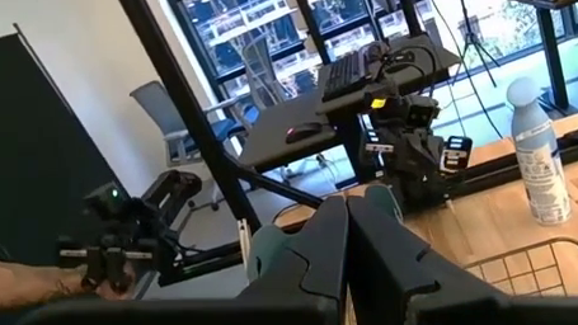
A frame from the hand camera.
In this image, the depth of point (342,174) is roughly 121.7 inches.
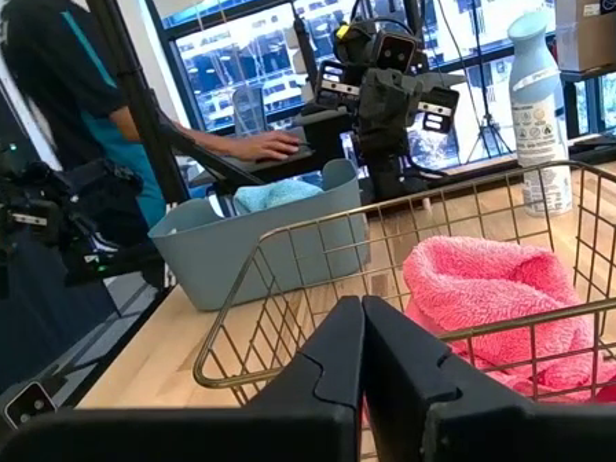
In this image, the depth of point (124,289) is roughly 132.4 inches.
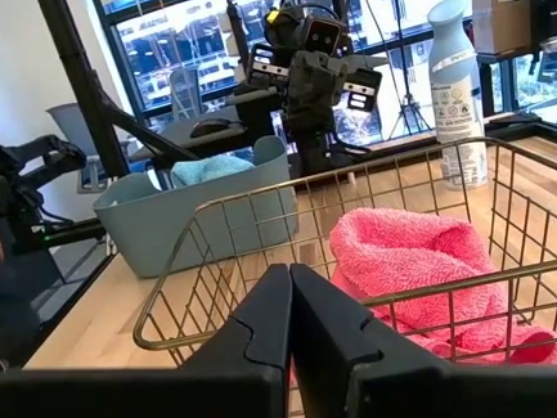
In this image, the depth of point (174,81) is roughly 134.9 inches.
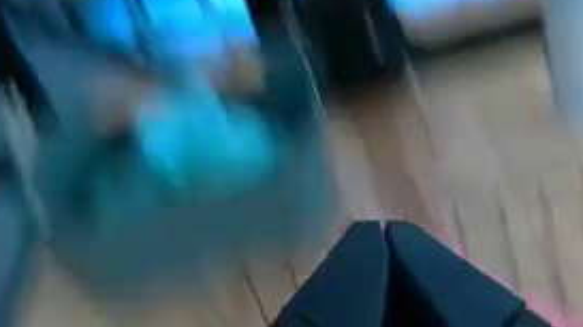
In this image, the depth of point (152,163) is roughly 22.6 inches.
